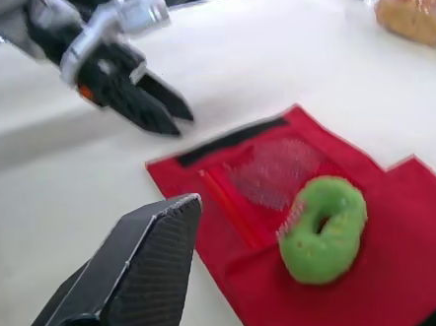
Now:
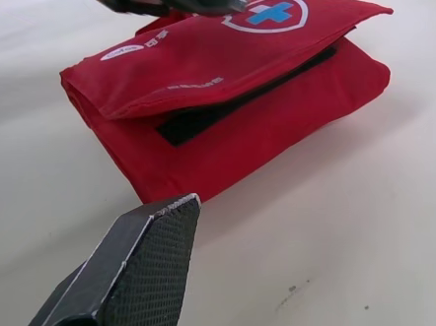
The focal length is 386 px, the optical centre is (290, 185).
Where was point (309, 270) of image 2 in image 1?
out of view
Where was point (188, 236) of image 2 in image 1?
on the gripper
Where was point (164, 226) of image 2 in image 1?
on the gripper
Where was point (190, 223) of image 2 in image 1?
on the gripper
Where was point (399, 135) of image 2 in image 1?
out of view
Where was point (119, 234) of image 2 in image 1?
on the gripper
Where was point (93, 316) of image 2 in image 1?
on the gripper
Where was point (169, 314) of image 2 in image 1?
on the gripper
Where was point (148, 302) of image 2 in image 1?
on the gripper
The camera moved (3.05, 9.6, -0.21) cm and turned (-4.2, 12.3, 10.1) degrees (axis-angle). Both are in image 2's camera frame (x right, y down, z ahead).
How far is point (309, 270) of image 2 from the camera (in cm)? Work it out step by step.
Match in image 1: out of view, so can't triangulate
Estimated depth ≈ 20.3 cm
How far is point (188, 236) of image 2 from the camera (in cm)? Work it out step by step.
Match in image 1: it moves with the camera, so can't triangulate
Estimated depth ≈ 9.5 cm
